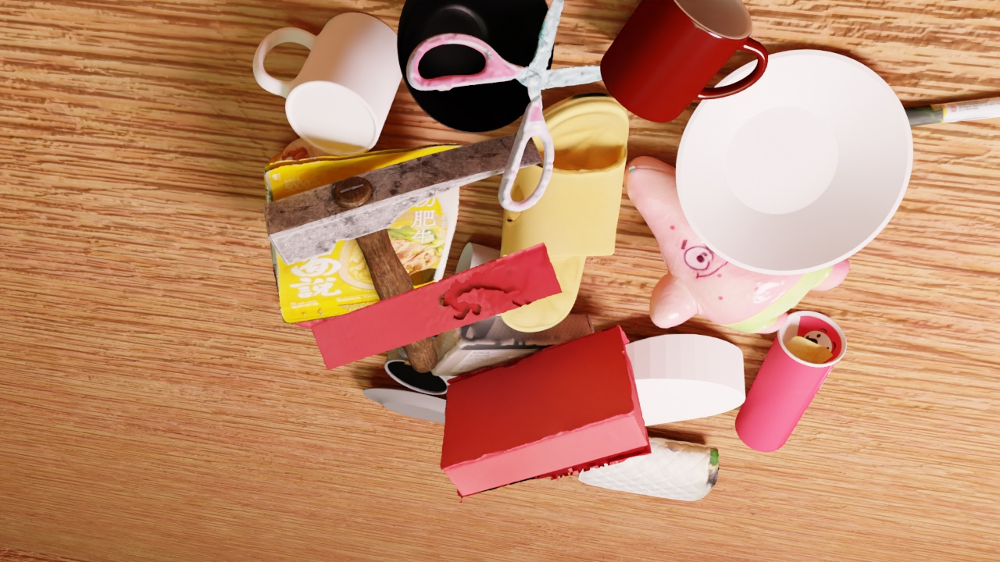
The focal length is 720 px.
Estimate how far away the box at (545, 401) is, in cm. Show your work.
Edges: (442, 441), (637, 388)
Actual span across the line of sight ≈ 24.4 cm
Span in pixels = √((637 − 442)² + (441 − 388)²) = 202 px
Distance = focal length × actual span ÷ span in pixels = 720 × 24.4 ÷ 202 = 87.0 cm
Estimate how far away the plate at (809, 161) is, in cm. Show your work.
Edges: (675, 163), (912, 161)
Actual span across the line of sight ≈ 19.0 cm
Span in pixels = √((912 − 675)² + (163 − 161)²) = 237 px
Distance = focal length × actual span ÷ span in pixels = 720 × 19.0 ÷ 237 = 57.7 cm
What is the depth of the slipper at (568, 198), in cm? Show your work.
Edges: (577, 94), (545, 329)
Actual span across the line of sight ≈ 21.6 cm
Span in pixels = √((577 − 545)² + (329 − 94)²) = 237 px
Distance = focal length × actual span ÷ span in pixels = 720 × 21.6 ÷ 237 = 65.6 cm
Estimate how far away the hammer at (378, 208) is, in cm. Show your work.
Edges: (269, 238), (540, 159)
Actual span across the line of sight ≈ 26.5 cm
Span in pixels = √((540 − 269)² + (238 − 159)²) = 282 px
Distance = focal length × actual span ÷ span in pixels = 720 × 26.5 ÷ 282 = 67.7 cm
